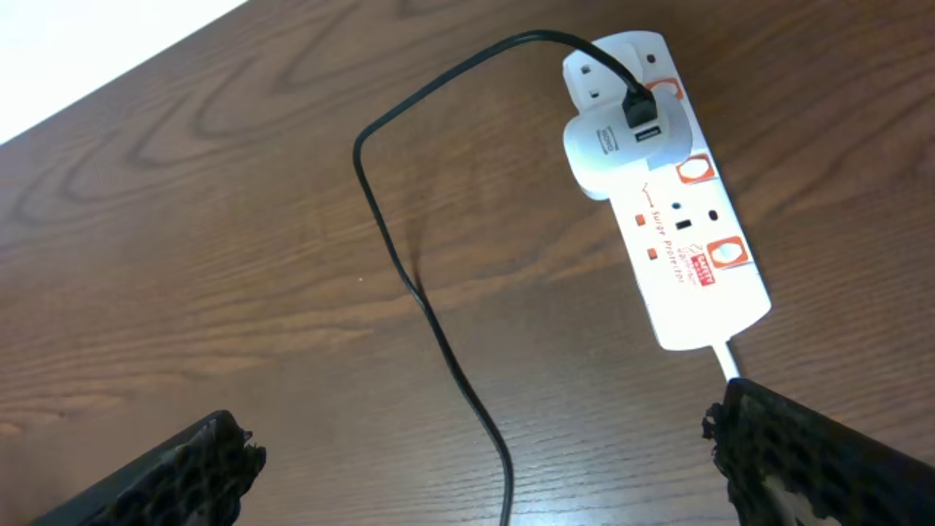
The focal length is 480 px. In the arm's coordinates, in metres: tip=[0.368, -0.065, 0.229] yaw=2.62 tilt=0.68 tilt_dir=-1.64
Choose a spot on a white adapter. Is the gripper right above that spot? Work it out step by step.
White adapter: pixel (645, 167)
Spot straight below the gripper: (582, 372)
Gap right in the picture ≈ 0.044 m
Gap up in the picture ≈ 0.116 m
Picture right, in the arm's axes = (cos(yaw), sin(yaw)) = (cos(2.62), sin(2.62)) = (-0.867, 0.498)
Picture up, in the arm's axes = (-sin(yaw), cos(yaw)) = (-0.498, -0.867)
Move = gap right × picture right + gap up × picture up = 0.044 × (-0.867, 0.498) + 0.116 × (-0.498, -0.867) = (-0.096, -0.079) m
Target = tip + move = (0.368, -0.065) + (-0.096, -0.079) = (0.272, -0.144) m
Distance to move = √((-0.096)² + (-0.079)²) = 0.124 m
Lined up (within 0.02 m)? 0.124 ≥ 0.02, so no
